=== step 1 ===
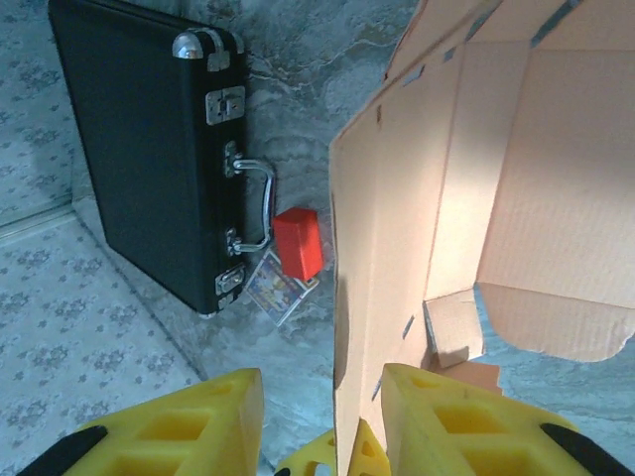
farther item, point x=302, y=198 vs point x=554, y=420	point x=302, y=198
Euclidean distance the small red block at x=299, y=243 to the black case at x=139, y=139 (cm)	18
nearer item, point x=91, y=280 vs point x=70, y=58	point x=70, y=58
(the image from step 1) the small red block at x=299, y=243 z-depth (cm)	34
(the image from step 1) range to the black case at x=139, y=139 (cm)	36
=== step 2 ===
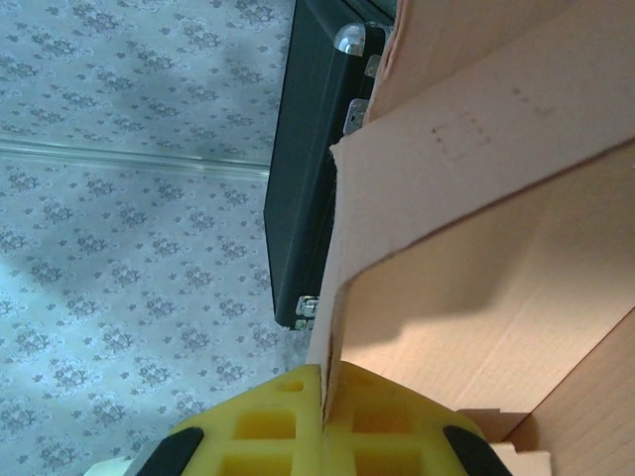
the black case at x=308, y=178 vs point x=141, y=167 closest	black case at x=308, y=178
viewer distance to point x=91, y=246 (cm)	71
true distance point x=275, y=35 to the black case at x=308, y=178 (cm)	33
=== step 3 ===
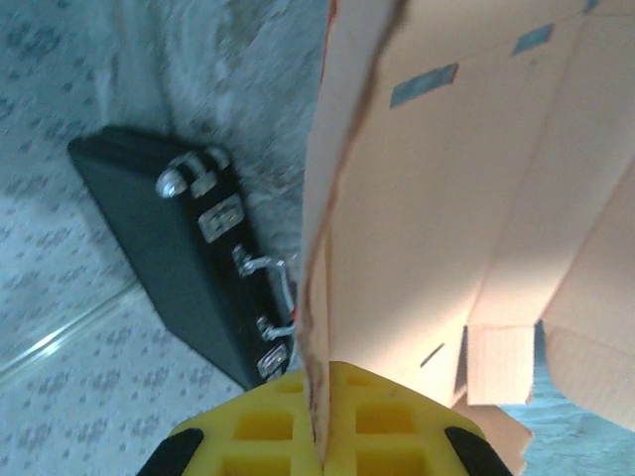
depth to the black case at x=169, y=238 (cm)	34
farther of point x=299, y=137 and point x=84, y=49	point x=84, y=49
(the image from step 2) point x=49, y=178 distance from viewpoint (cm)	72
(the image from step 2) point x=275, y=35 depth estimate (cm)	52
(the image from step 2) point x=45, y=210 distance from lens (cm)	70
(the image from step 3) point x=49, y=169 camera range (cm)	49
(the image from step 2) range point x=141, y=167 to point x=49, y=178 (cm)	16
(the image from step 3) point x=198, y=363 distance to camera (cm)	79
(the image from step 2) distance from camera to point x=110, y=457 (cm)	61
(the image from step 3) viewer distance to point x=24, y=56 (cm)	38
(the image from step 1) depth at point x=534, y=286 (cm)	24
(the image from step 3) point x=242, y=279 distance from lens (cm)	37
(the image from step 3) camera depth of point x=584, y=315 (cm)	19
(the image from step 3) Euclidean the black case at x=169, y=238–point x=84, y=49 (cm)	24
